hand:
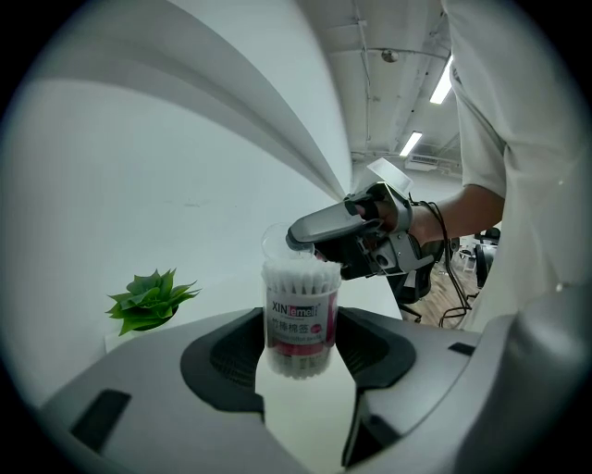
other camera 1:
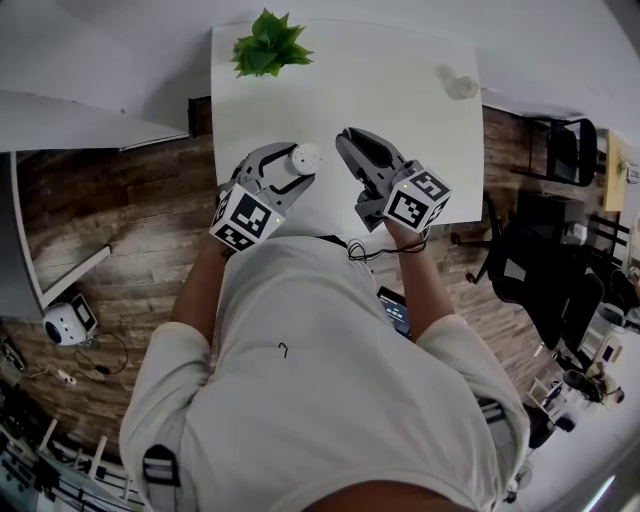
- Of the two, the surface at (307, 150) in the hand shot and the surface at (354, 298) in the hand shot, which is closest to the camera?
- the surface at (354, 298) in the hand shot
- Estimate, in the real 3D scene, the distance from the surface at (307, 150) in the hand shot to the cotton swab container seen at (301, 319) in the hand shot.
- 110.5 cm
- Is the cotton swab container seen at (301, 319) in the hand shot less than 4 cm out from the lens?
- nope
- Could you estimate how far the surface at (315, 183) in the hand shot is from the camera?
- 141.0 cm
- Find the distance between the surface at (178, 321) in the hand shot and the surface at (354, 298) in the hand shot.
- 52.0 cm
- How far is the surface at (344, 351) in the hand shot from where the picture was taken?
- 7.3 cm
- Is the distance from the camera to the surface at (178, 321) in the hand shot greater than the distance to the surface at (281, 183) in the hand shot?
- nope
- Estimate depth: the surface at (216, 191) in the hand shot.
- 42.6 cm
